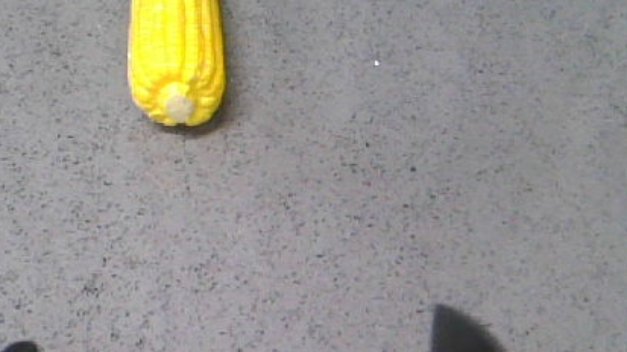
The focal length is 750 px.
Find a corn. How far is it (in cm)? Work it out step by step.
Location: (176, 58)
Edge pixels: (132, 16), (219, 16)
Apparent size = 219 − 132 = 87 px
Actual size ≈ 4.6 cm
Depth = focal length × actual size ÷ apparent size = 750 × 4.6 ÷ 87 = 39.7 cm
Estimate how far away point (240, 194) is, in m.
0.37
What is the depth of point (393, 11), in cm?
46.1
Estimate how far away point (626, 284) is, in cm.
33.5
